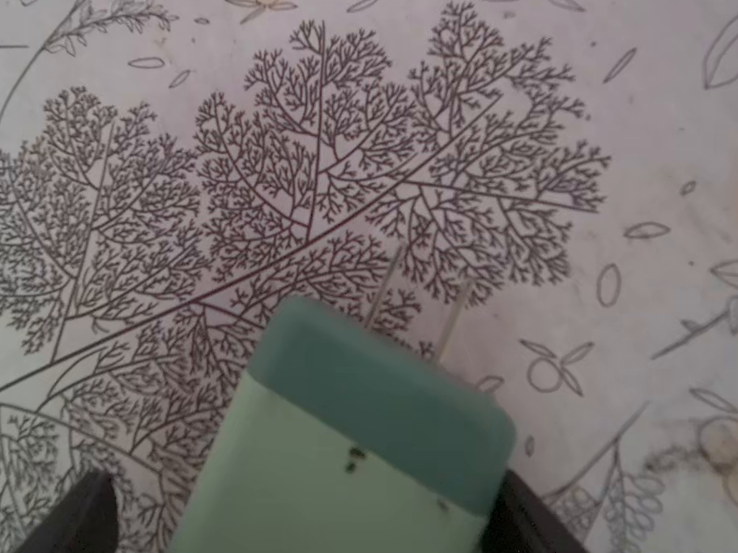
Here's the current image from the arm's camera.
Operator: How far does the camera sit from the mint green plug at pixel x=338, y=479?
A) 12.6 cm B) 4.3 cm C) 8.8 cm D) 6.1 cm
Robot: C) 8.8 cm
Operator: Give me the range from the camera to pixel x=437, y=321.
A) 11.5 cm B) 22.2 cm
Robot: A) 11.5 cm
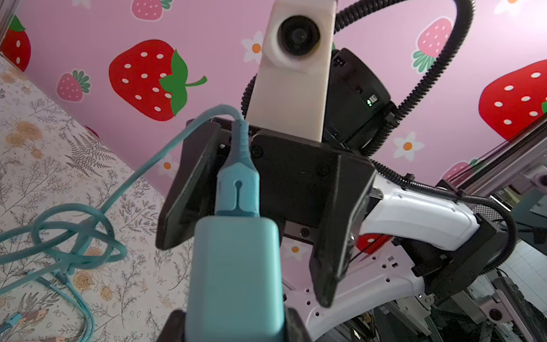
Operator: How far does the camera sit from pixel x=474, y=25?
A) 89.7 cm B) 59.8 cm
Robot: B) 59.8 cm
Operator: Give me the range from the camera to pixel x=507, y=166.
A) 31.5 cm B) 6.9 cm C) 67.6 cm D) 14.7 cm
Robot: C) 67.6 cm
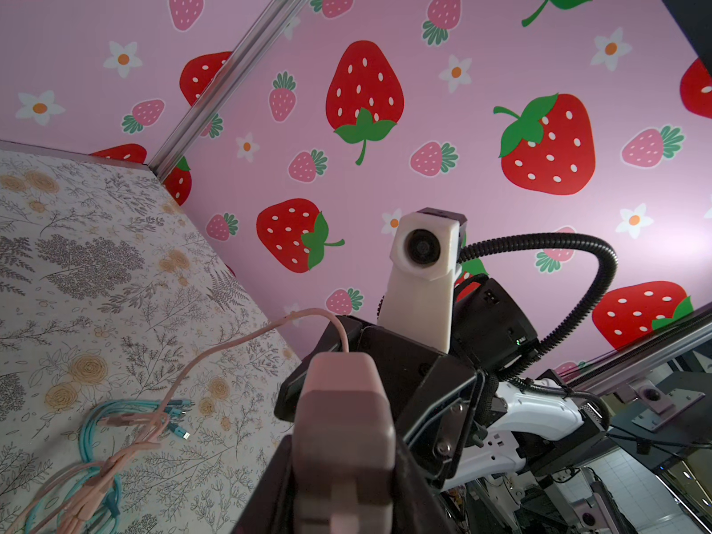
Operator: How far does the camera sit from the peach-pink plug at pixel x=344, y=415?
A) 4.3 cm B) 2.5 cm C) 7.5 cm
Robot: C) 7.5 cm
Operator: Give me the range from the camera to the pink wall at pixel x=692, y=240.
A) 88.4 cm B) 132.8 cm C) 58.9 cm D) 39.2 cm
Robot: C) 58.9 cm
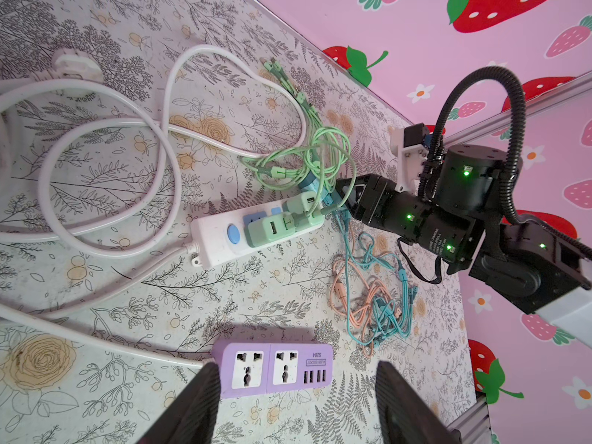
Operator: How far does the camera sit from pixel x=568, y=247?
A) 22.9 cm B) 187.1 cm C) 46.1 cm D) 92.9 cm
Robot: A) 22.9 cm
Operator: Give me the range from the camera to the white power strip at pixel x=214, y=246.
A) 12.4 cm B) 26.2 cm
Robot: B) 26.2 cm
